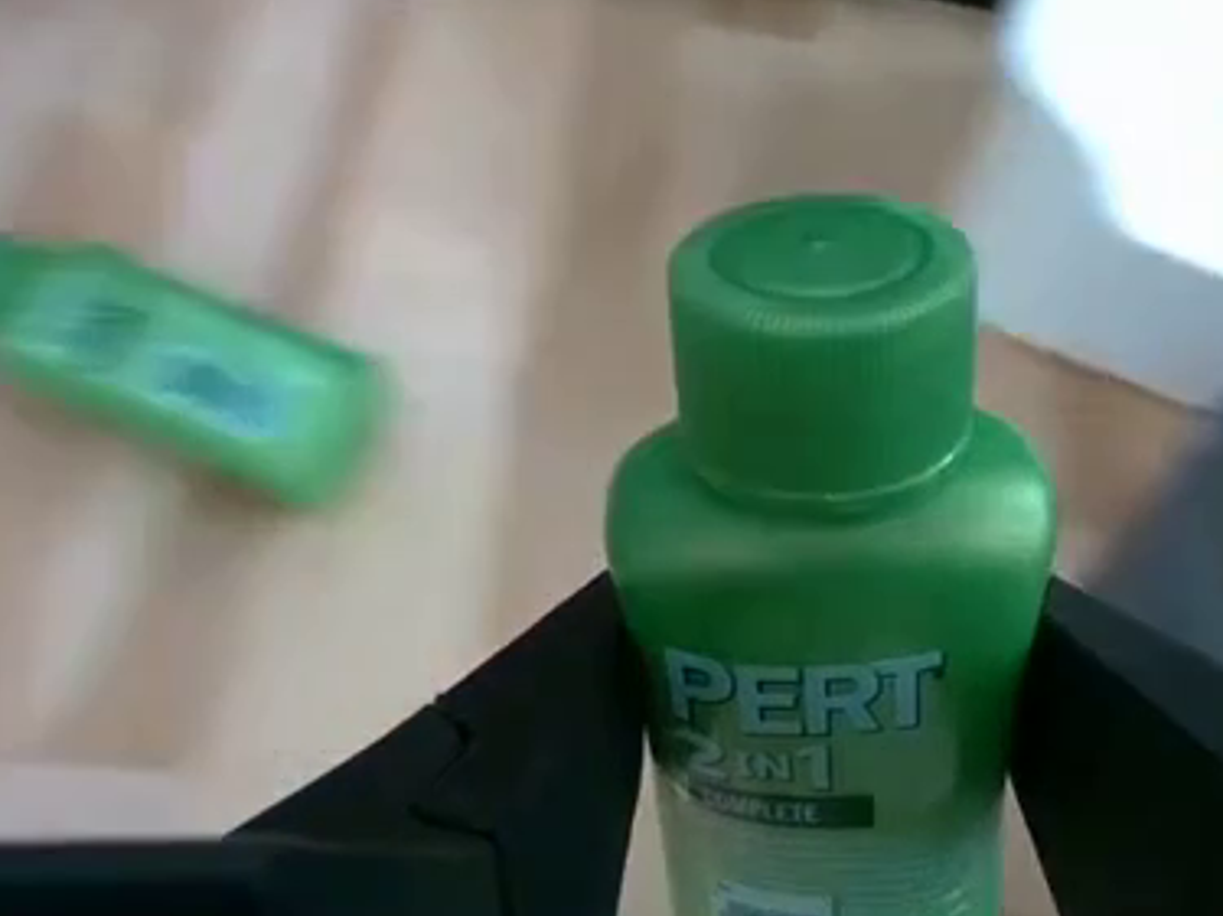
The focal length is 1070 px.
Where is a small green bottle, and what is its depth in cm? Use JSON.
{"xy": [833, 503], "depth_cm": 8.1}
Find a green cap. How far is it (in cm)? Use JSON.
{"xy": [820, 281], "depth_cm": 7.9}
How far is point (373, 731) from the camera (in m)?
0.225
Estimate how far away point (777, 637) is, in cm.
8.4
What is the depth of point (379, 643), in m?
0.234
